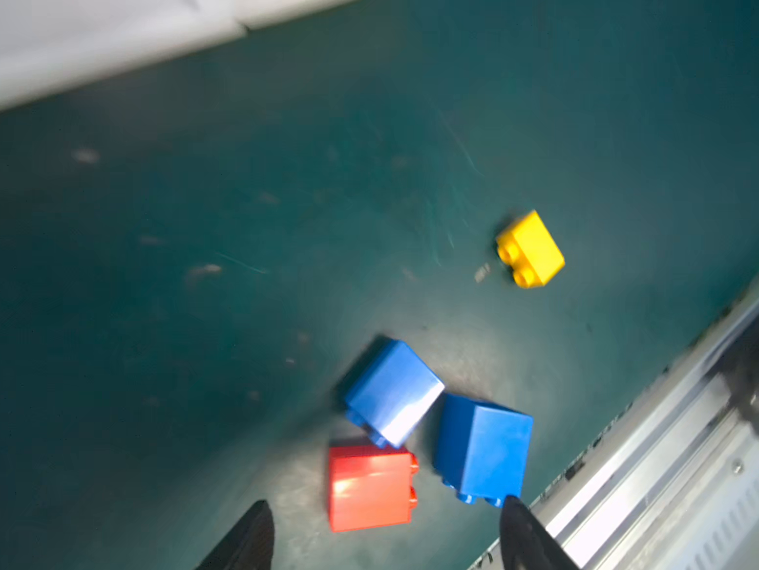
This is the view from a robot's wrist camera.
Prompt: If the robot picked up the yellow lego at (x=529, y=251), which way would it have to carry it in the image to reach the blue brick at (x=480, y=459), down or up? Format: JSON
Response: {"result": "down"}

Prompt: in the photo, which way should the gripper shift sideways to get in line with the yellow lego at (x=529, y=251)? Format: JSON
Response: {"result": "right"}

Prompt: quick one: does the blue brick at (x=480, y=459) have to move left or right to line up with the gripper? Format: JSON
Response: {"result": "left"}

